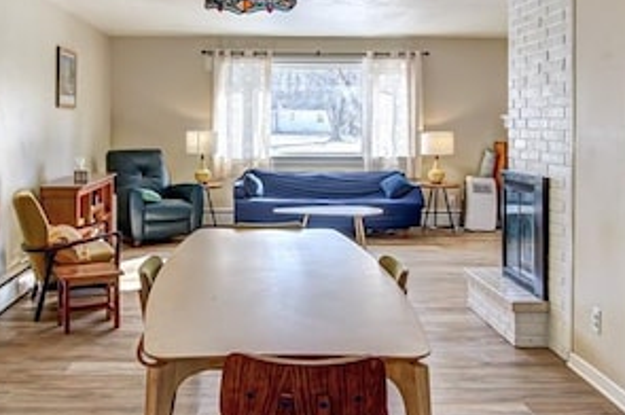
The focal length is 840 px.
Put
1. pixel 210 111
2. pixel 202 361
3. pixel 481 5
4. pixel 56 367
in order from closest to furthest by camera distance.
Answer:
pixel 202 361
pixel 56 367
pixel 481 5
pixel 210 111

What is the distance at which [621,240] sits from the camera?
3.86 metres

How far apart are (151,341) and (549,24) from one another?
352cm

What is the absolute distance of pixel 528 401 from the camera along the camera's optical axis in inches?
154

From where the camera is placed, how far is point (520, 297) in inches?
195

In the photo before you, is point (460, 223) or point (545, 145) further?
point (460, 223)

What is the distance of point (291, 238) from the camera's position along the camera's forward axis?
3.77m

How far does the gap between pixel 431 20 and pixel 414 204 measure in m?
2.08

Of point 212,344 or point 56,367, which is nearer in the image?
point 212,344

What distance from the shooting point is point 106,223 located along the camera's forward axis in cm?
758

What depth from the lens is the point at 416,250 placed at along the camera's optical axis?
28.3 ft

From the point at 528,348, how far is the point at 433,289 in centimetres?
178

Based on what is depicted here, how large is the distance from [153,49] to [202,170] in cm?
159

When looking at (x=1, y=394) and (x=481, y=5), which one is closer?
(x=1, y=394)

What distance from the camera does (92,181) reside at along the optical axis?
7533 millimetres

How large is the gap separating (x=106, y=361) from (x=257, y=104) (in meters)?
6.03

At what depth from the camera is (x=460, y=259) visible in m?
8.09

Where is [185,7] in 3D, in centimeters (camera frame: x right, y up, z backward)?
(-111, 174, -735)

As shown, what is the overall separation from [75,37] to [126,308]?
3.37m

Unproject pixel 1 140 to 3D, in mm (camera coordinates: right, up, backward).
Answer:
(-2171, 463, -5781)

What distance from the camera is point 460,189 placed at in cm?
1040

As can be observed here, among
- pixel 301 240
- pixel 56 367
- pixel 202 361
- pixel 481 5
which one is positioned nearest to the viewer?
pixel 202 361

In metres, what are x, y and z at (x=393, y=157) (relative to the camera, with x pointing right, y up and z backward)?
(0.97, 0.60, -10.31)
